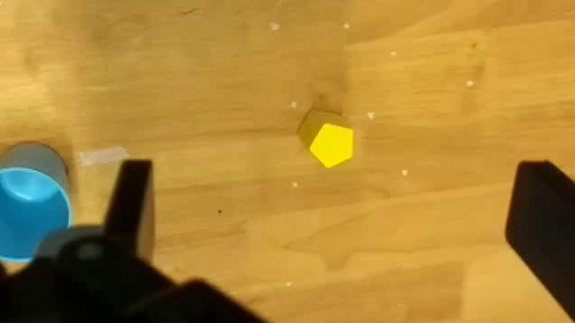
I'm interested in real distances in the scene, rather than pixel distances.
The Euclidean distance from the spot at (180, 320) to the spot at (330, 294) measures 23.0 in.
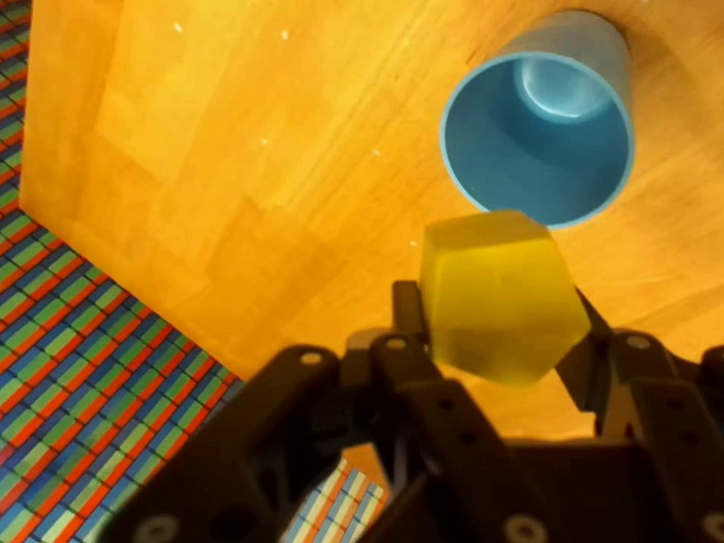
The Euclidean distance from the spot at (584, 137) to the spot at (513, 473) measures 9.2 in.
